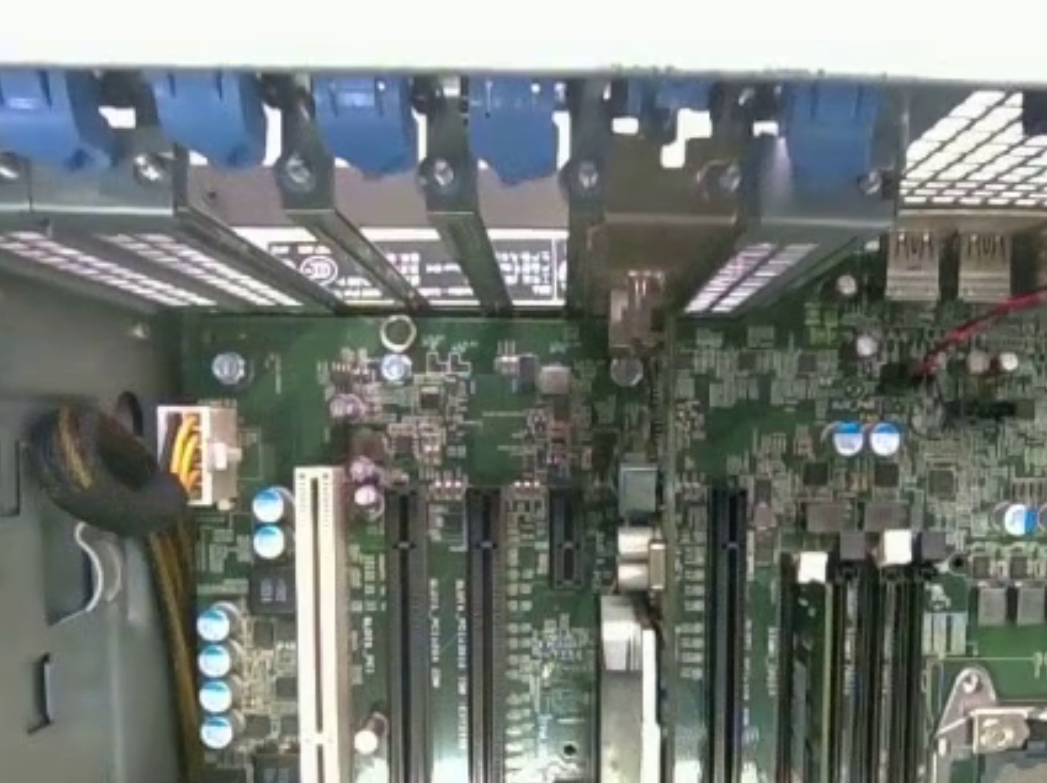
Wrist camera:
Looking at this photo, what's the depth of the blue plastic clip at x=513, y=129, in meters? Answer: 0.126 metres
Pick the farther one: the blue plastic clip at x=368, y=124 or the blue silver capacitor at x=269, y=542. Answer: the blue silver capacitor
